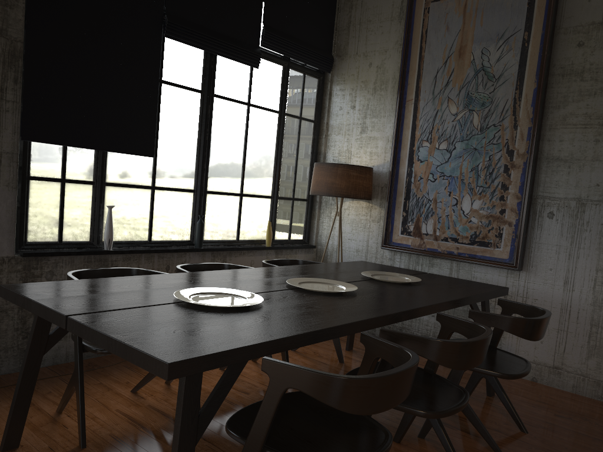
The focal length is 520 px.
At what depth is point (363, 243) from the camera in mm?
6610

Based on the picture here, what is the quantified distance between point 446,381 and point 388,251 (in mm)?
3178

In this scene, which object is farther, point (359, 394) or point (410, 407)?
point (410, 407)

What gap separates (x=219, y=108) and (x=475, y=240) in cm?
311

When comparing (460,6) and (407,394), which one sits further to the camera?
(460,6)

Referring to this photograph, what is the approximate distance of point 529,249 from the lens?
17.4 ft

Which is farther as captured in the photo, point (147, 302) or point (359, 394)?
point (147, 302)

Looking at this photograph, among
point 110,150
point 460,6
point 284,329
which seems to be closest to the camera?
point 284,329

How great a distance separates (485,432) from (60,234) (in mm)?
3740

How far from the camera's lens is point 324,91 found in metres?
6.94

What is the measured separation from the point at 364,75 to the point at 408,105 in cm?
82

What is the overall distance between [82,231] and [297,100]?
320cm

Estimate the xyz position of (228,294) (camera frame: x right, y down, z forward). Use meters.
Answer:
(-0.45, 0.32, 3.26)

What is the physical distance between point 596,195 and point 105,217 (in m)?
4.59

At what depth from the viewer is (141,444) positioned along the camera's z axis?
3.31 metres

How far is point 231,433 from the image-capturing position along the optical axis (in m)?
2.31

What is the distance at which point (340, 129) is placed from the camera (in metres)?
6.82

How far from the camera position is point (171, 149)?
5266mm

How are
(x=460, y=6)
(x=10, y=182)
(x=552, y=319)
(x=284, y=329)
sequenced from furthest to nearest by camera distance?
(x=460, y=6)
(x=552, y=319)
(x=10, y=182)
(x=284, y=329)

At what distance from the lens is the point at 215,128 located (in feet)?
18.5

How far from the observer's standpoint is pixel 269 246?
20.9ft

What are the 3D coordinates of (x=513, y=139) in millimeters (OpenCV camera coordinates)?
(2167, -1062, 5343)

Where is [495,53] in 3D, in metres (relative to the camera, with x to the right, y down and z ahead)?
(2.03, -1.97, 5.45)
